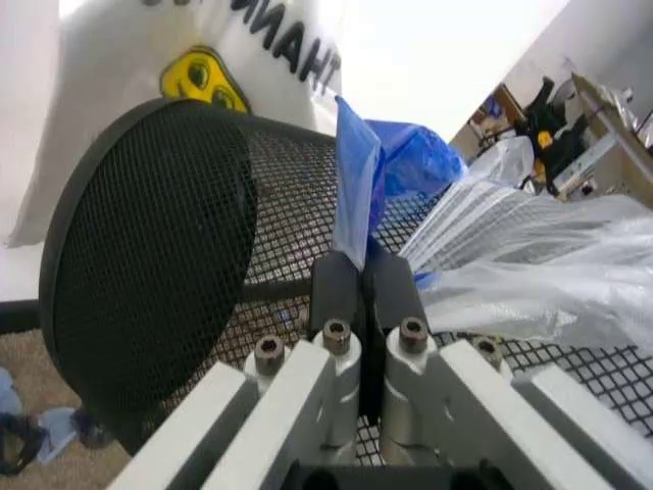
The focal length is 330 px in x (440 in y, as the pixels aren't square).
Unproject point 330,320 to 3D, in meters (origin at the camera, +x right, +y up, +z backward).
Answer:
(0.002, -0.015, -0.094)

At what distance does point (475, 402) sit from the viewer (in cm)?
6.7

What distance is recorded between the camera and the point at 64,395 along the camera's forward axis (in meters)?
0.45

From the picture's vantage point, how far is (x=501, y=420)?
0.204 ft

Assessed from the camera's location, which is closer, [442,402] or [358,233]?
[442,402]

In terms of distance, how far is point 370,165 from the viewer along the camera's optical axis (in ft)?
0.39

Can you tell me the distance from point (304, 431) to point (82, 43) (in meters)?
0.22

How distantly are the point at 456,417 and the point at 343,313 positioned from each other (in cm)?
3.8

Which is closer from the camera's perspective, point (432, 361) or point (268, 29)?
point (432, 361)

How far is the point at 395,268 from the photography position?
0.384ft

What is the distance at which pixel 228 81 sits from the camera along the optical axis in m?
0.32

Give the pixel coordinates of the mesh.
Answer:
(152,265)

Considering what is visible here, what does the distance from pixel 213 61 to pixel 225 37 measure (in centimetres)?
2.1

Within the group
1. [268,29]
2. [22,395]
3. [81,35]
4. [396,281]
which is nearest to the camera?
[396,281]

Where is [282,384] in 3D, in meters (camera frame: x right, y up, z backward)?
(-0.009, -0.022, -0.073)

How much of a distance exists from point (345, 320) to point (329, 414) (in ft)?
0.07

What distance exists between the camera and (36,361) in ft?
1.46

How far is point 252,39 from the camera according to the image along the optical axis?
303mm
